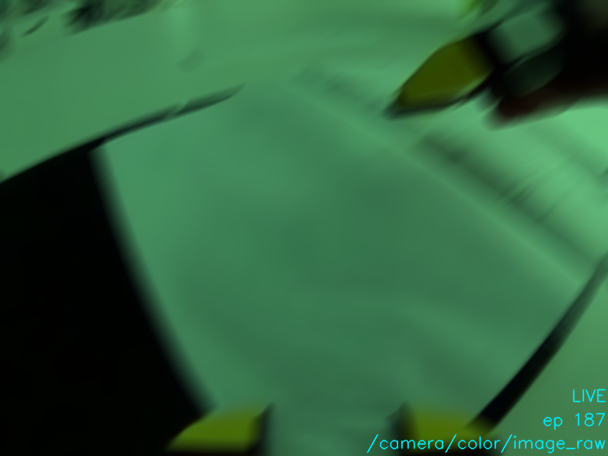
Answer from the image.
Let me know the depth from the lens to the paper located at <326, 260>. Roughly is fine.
17 cm
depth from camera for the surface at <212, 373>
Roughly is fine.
13 cm
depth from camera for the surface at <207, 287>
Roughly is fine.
16 cm
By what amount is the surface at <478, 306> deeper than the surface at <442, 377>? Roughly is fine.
2 cm
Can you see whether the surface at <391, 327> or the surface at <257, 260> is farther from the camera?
The surface at <257, 260>
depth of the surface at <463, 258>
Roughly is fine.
17 cm
